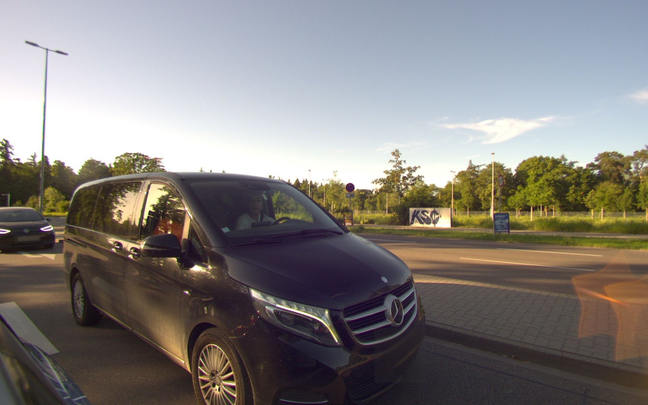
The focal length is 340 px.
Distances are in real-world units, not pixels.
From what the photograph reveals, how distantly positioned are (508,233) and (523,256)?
623 cm

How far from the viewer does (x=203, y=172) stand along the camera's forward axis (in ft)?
12.8

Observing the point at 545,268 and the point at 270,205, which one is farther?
the point at 545,268

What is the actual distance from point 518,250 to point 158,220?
448 inches

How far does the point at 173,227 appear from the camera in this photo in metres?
2.95

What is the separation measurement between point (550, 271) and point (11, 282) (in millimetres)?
11443

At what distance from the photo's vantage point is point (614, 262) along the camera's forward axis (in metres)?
8.62

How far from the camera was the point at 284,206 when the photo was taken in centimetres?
367

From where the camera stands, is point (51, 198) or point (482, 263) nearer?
point (482, 263)

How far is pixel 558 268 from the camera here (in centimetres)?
763

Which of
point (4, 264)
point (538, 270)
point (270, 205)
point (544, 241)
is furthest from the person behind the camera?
point (544, 241)

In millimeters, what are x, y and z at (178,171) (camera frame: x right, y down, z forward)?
(-1527, -312, 3666)

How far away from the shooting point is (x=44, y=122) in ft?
75.5

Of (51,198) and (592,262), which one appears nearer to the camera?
(592,262)

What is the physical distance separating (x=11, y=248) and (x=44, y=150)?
14.5 metres

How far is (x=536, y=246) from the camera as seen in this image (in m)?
12.9

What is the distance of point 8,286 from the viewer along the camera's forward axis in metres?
6.62

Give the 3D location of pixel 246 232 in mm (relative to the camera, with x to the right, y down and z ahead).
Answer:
(-903, 375, 4191)

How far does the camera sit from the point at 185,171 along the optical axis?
3.73 metres

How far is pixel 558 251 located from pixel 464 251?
315 centimetres

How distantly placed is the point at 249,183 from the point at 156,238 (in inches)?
43.8

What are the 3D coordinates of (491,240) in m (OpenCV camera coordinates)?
(7.93, 1.74, 15.45)

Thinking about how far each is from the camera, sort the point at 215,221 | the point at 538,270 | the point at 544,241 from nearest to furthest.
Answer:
the point at 215,221 → the point at 538,270 → the point at 544,241
